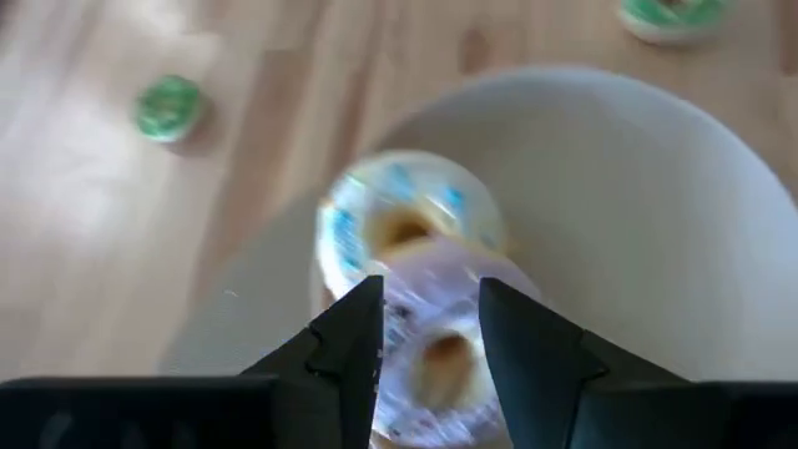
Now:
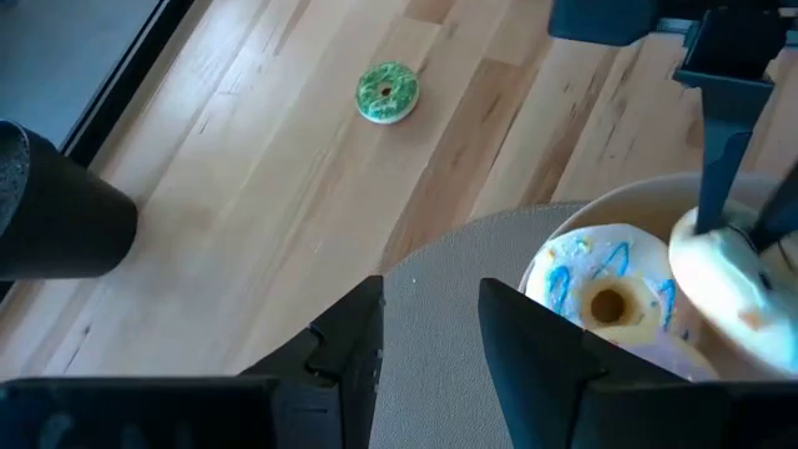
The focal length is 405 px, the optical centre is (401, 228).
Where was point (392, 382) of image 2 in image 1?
hidden
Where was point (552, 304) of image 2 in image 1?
[344, 255]
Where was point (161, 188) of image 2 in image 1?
out of view
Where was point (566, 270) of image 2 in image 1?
[347, 213]
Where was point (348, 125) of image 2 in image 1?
[137, 154]
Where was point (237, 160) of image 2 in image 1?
[15, 228]
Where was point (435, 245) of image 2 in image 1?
[247, 247]
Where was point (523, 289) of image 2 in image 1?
[328, 257]
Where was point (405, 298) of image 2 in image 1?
[225, 316]
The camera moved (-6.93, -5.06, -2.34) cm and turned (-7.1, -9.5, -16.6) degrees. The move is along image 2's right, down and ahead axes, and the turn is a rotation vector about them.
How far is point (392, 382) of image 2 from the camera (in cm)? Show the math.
Match in image 1: hidden, so can't triangulate
Estimated depth ~ 25.6 cm
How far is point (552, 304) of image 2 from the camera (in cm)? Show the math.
Match in image 1: (344, 255)
Lens distortion: small
Corrected for the turn = (344, 255) rotated by (7.1, 9.5, 16.6) degrees = (413, 198)
Parallax in x = 413 - 552 = -139 px
Pixels from centre = 413 - 401 = 12 px
Depth = (focal length * move right - pixels from centre * move ahead) / parallax = (405 * (-6.93) - 12 * (-2.34)) / (-139) = (-2806.65 - (-28.08)) / (-139) = -2778.57 / (-139) = 20.0 cm
